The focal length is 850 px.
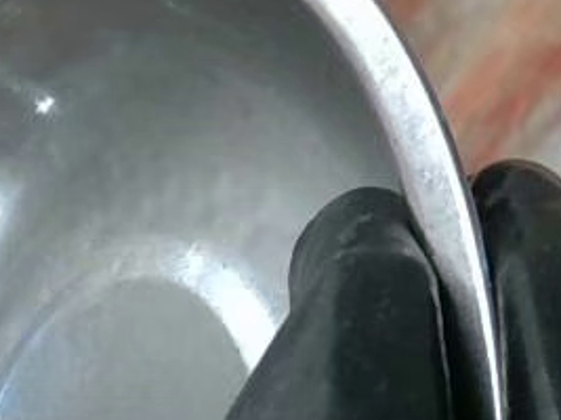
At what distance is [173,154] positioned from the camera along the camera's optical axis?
0.532 ft

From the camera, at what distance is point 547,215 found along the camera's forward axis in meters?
0.075

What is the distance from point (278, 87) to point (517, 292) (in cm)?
7.7

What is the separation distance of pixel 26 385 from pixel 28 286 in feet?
0.073

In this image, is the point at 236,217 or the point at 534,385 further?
the point at 236,217

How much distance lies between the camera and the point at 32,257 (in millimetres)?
196

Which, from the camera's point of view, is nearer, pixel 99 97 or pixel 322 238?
pixel 322 238

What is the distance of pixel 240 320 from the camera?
0.141 m

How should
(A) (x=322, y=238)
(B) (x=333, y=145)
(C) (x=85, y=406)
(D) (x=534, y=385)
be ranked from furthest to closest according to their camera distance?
(C) (x=85, y=406)
(B) (x=333, y=145)
(A) (x=322, y=238)
(D) (x=534, y=385)

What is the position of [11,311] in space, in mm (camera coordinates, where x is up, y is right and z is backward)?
(-23, -59, -198)

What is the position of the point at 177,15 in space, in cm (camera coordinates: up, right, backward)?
(3.2, -1.6, -14.9)

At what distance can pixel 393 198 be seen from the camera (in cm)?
8.7

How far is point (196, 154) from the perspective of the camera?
156 millimetres

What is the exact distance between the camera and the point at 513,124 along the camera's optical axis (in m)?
0.328

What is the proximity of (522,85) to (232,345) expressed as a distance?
243mm

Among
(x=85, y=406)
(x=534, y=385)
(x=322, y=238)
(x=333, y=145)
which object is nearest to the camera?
(x=534, y=385)

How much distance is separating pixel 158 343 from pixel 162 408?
0.013 metres

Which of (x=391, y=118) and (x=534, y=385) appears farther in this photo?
(x=391, y=118)

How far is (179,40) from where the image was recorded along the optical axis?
154 mm

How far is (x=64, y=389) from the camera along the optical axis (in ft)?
0.571

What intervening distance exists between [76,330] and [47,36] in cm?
5.7

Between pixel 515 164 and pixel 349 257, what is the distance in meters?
0.026

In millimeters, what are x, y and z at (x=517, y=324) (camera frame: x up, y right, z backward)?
(-9, 18, -63)
